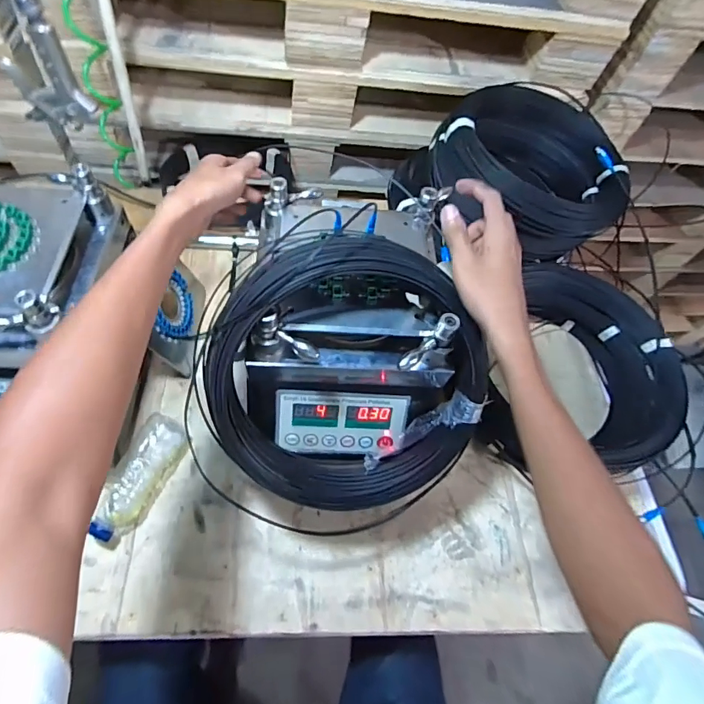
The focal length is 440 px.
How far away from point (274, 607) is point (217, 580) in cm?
7.9

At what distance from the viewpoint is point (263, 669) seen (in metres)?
1.194

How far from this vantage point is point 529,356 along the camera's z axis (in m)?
0.393

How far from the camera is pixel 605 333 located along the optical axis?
0.735 meters

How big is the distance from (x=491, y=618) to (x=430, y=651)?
0.147 m

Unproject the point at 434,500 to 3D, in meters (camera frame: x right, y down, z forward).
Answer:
(0.114, 0.207, 0.648)

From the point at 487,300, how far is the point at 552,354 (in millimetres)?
462

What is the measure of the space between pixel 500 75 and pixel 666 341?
545mm

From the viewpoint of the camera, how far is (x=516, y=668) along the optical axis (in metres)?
1.258

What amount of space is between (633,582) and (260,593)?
1.312 ft

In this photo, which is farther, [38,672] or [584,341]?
[584,341]

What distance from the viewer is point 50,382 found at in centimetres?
26.6

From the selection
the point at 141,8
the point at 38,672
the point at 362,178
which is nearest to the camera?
the point at 38,672

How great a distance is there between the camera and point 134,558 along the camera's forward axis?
21.93 inches

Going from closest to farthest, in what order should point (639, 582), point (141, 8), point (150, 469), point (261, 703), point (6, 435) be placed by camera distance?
1. point (6, 435)
2. point (639, 582)
3. point (150, 469)
4. point (141, 8)
5. point (261, 703)

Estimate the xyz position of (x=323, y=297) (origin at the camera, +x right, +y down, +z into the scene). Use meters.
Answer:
(-0.031, -0.058, 0.454)

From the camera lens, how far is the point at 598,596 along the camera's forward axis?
1.270 ft

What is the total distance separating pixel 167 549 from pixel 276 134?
0.769 metres

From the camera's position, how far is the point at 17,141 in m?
0.889

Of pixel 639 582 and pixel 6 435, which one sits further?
pixel 639 582

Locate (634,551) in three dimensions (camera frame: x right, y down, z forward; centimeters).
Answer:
(22.2, 15.6, 37.9)

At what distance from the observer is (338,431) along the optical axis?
20.77 inches

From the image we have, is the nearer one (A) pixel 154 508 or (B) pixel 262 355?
(B) pixel 262 355
